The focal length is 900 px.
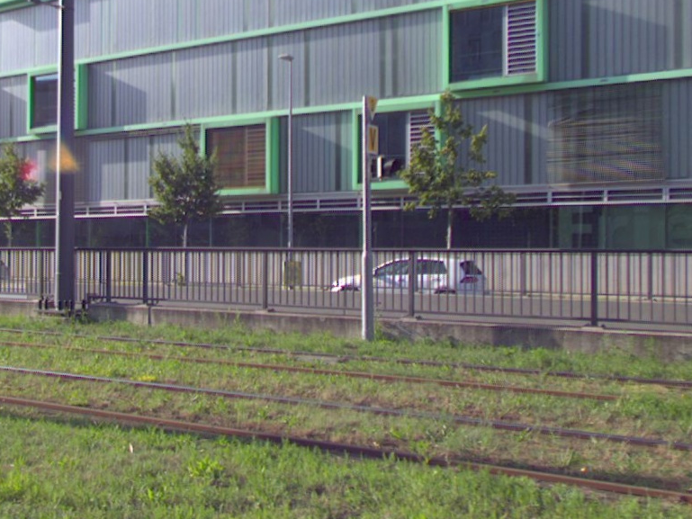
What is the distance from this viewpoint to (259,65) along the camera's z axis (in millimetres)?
39966

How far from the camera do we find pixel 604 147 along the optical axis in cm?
3409

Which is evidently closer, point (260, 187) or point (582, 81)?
point (582, 81)

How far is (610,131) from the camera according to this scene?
1339 inches

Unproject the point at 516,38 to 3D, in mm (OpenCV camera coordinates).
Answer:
(6101, -7936, 34731)

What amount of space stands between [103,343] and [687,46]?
26.1 m

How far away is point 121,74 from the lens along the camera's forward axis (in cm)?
4332

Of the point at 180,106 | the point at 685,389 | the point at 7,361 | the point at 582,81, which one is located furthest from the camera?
the point at 180,106

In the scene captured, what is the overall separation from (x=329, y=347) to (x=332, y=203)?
2608cm

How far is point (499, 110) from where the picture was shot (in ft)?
117

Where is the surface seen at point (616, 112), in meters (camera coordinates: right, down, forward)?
(9.24, -5.04, 33.92)

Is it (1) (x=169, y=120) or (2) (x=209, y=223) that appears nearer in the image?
(2) (x=209, y=223)

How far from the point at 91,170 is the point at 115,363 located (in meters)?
35.8

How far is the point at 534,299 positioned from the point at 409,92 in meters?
17.9

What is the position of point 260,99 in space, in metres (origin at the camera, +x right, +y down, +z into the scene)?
(-3.85, -6.97, 40.00)

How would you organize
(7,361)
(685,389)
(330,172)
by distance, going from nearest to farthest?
1. (685,389)
2. (7,361)
3. (330,172)

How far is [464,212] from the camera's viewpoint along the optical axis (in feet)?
118

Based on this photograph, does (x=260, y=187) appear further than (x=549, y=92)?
Yes

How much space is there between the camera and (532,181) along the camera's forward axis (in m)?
35.1

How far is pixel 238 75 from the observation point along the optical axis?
1589 inches

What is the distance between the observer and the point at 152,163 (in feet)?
114

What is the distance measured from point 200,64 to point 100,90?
6277 mm

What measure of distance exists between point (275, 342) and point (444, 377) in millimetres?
3793
